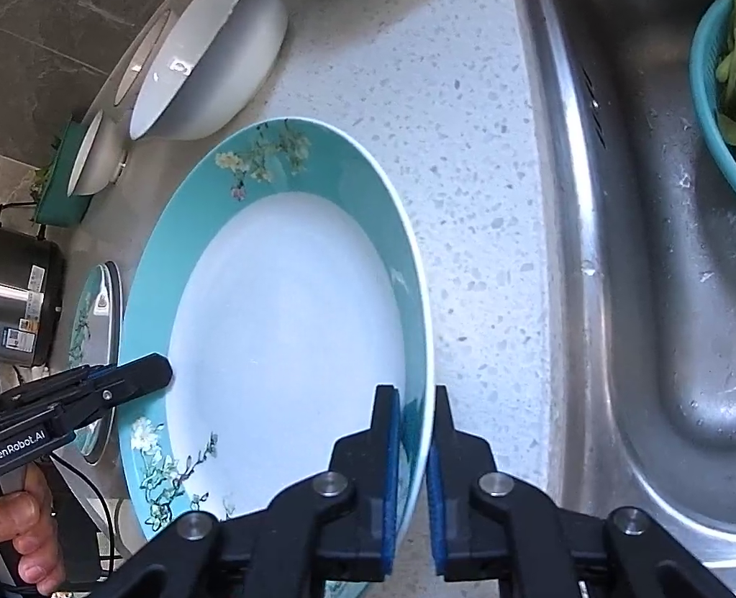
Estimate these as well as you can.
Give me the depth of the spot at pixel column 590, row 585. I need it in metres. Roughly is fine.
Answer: approx. 0.06 m
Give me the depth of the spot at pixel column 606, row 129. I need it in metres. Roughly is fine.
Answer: approx. 0.18 m
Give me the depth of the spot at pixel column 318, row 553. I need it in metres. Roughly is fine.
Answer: approx. 0.07 m
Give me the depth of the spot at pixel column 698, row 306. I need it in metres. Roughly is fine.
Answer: approx. 0.25 m
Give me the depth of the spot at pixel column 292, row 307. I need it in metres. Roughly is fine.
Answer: approx. 0.18 m
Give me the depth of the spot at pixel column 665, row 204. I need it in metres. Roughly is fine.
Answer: approx. 0.27 m
